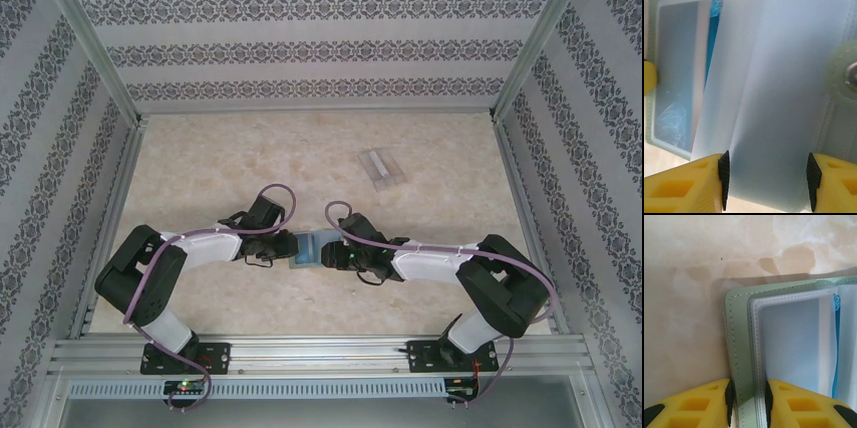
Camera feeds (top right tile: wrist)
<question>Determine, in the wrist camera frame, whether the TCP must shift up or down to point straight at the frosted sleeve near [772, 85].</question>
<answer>up</answer>
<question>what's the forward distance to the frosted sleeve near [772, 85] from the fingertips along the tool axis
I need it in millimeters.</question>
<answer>20</answer>
